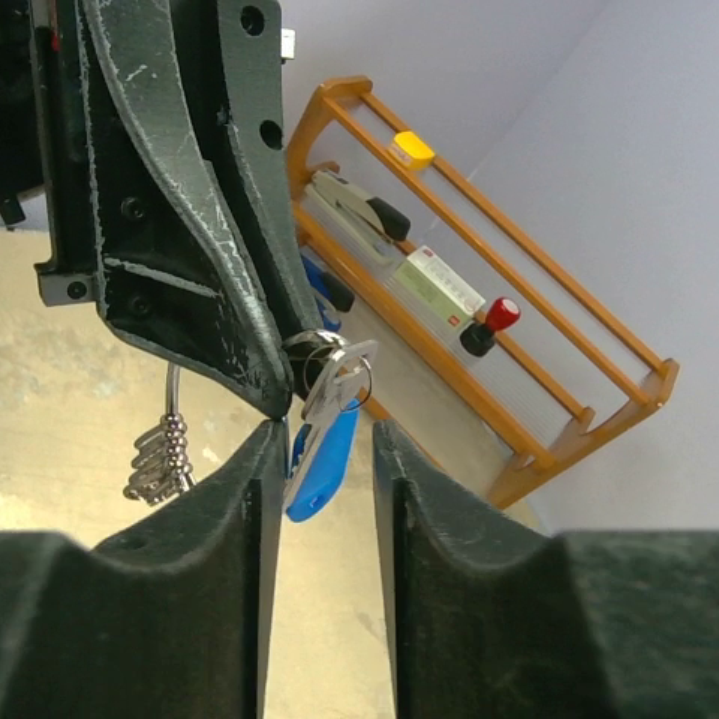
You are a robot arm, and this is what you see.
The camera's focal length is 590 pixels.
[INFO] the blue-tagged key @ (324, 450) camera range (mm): 150
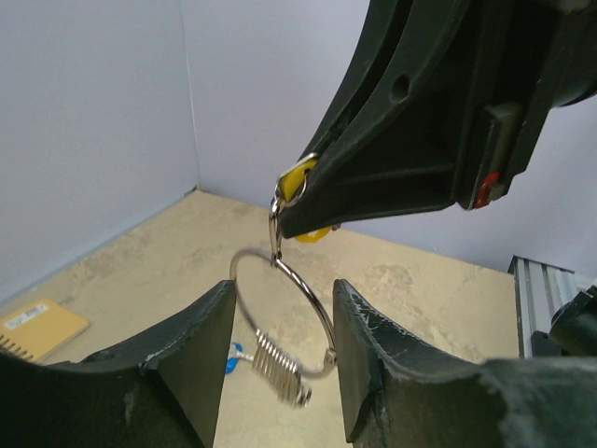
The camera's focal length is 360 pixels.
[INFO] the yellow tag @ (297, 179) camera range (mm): 155
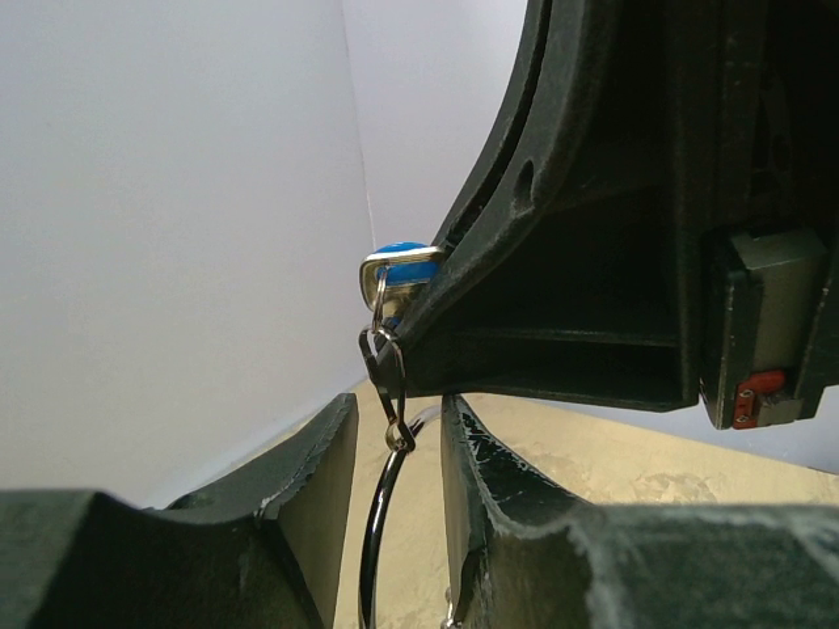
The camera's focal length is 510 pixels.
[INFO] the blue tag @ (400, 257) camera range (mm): 123
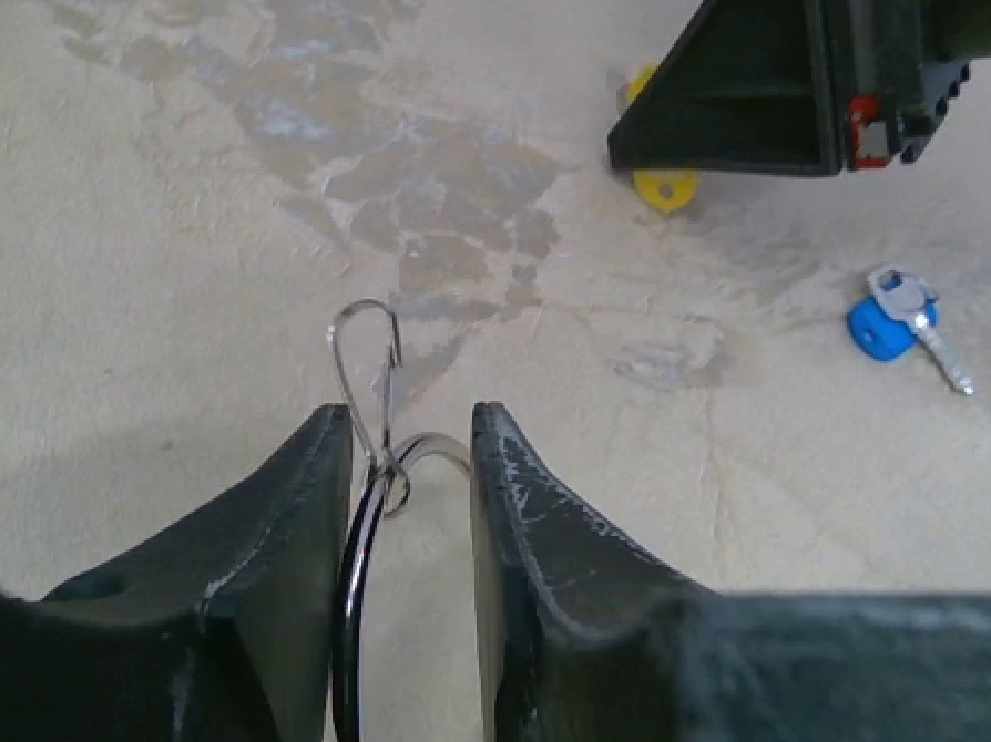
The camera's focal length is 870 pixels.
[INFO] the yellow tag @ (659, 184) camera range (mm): 296
